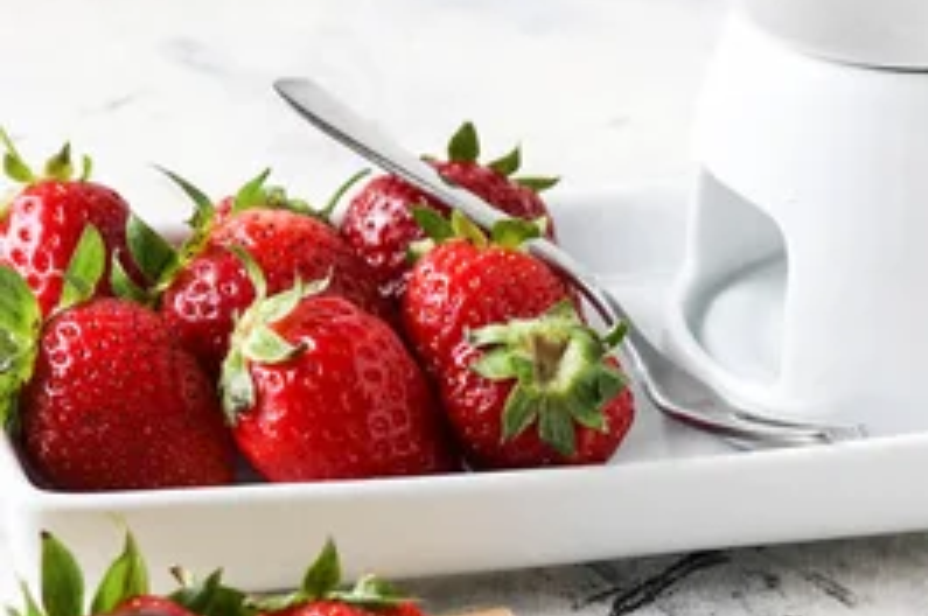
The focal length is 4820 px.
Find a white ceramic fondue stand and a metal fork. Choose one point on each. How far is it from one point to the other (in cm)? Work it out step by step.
White ceramic fondue stand: pixel (912, 33), depth ≈ 82.3 cm
Metal fork: pixel (555, 257), depth ≈ 83.5 cm
Offset across the image ≈ 7.2 cm
Depth offset = 83.5 − 82.3 = 1.2 cm
Distance = √(offset across the image² + depth offset²) = √(7.2² + 1.2²) = 7.3 cm
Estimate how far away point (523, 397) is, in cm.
79.0
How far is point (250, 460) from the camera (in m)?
0.791
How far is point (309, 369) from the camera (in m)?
0.780
